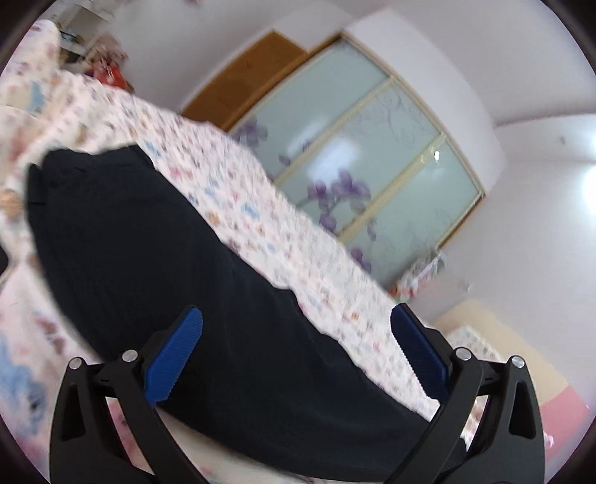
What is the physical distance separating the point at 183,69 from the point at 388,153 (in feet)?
8.461

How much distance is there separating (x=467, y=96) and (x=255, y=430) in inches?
132.76

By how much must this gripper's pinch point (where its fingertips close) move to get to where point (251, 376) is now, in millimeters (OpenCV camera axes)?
(-39, 79, 38)

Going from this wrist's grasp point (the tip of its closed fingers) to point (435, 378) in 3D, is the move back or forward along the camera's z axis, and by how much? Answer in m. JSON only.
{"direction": "back", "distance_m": 0.069}

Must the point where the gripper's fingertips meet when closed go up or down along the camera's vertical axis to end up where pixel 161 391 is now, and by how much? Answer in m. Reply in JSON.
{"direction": "down", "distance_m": 0.019}

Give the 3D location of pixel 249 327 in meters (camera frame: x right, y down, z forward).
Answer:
(-0.049, 0.085, 0.217)

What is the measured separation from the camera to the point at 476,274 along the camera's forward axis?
5.270ft

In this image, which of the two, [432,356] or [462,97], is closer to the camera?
[432,356]

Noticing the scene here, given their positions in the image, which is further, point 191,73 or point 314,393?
point 191,73

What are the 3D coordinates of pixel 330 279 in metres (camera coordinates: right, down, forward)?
(0.114, 0.126, 0.773)

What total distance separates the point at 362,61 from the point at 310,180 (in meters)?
1.545

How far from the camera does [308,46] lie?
2235mm

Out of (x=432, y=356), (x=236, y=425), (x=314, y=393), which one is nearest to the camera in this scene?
(x=432, y=356)

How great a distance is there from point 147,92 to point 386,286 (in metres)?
3.520

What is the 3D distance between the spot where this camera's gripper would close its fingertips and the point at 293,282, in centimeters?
32.3

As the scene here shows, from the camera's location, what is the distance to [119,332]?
10.2cm

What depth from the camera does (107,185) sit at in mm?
158

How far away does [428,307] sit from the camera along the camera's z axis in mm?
1852

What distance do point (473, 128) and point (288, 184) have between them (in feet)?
7.948

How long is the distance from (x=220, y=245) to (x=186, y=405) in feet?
0.682

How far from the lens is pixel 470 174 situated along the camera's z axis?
2.093m

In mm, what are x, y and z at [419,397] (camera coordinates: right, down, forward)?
(327, 415, 447)

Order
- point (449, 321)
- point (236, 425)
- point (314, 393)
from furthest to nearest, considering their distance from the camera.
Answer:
point (449, 321) → point (314, 393) → point (236, 425)

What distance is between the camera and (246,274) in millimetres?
297

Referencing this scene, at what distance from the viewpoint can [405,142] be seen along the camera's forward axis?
6.813 feet

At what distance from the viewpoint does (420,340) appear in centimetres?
7.7

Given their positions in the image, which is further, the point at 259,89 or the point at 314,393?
the point at 259,89
